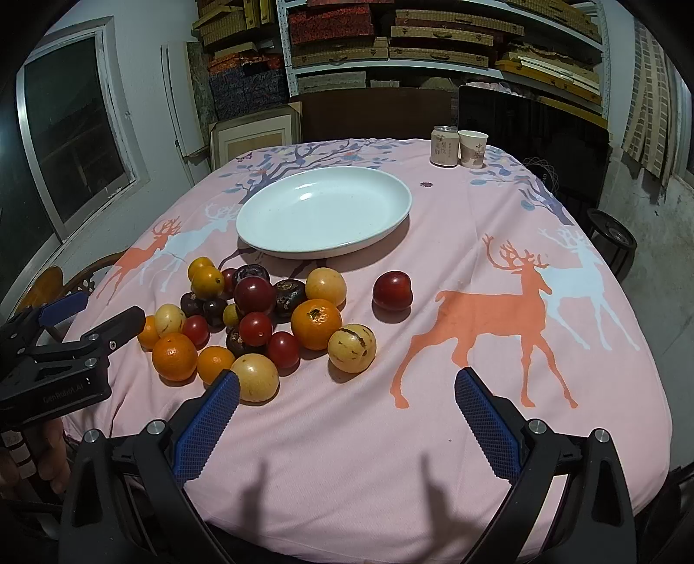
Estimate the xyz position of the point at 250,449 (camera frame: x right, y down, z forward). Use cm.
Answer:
(-7.4, 11.5, 16.6)

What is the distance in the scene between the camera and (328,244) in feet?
1.10

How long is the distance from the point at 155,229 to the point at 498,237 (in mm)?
611

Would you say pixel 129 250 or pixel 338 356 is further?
pixel 129 250

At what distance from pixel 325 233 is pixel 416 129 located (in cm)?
123.9

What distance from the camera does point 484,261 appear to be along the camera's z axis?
29.3cm

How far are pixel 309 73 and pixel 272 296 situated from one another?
1.55 meters

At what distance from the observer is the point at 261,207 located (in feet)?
1.34

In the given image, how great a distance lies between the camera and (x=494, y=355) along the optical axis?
21.1 centimetres

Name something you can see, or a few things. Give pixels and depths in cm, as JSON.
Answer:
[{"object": "lone red plum", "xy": [393, 290], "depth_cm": 23.9}]

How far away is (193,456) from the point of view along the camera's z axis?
6.2 cm

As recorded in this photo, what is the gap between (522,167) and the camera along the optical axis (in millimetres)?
512

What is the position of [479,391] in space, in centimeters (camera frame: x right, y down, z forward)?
(4.8, 3.5, 8.6)

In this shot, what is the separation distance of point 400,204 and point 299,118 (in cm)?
128.5

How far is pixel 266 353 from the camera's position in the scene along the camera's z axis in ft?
0.71

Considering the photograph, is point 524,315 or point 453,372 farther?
point 524,315

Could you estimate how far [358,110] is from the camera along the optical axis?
47.27 inches

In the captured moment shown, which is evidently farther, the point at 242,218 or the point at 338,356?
the point at 242,218
